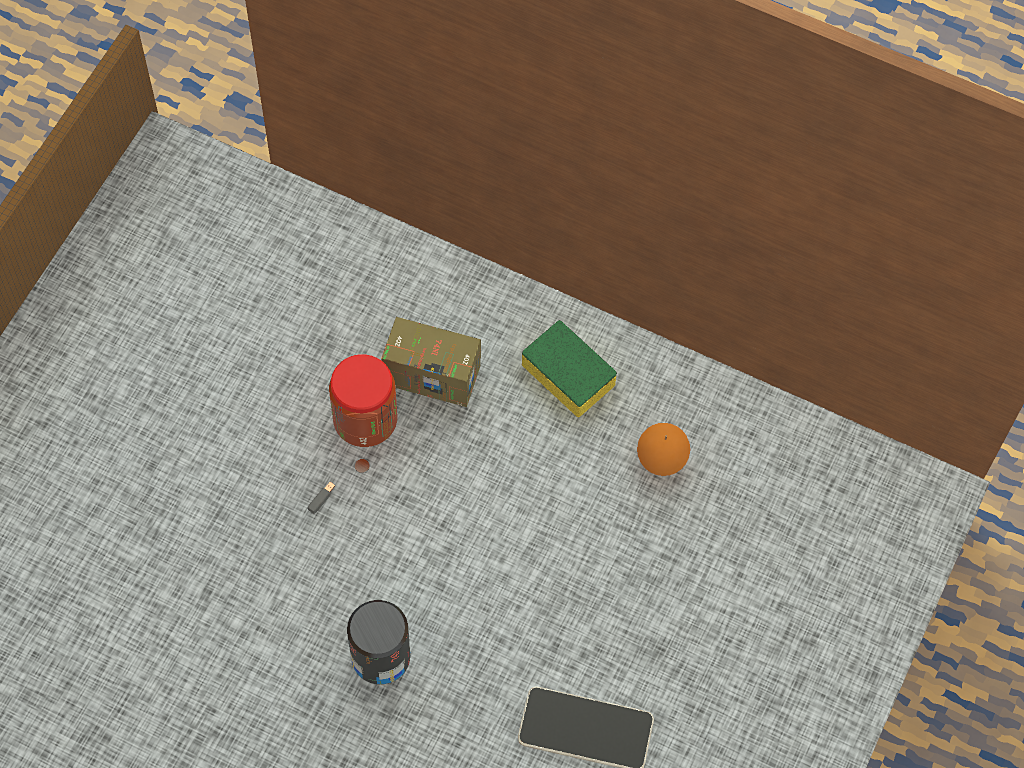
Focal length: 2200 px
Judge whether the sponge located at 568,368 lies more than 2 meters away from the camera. yes
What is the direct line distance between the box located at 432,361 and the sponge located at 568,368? It's about 0.18 meters.
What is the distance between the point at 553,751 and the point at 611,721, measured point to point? ~0.08 meters
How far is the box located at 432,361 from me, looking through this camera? That's 2.84 meters.
